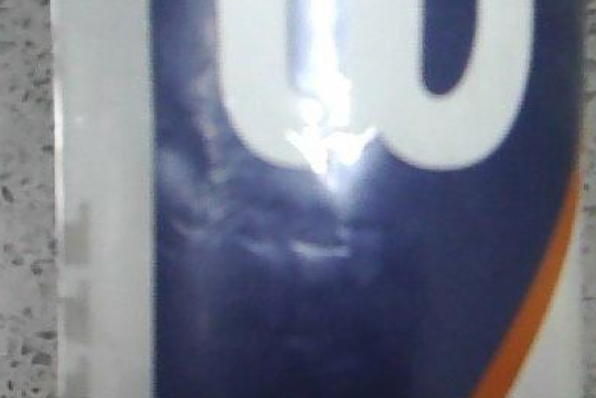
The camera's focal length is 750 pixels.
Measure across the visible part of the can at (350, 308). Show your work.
Physical size ≈ 5.8 cm
Edges: (58, 308), (579, 308)
Apparent size = 579 - 58 = 521 px
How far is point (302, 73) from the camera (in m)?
0.073
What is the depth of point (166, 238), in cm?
7.5
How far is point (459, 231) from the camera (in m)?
0.077
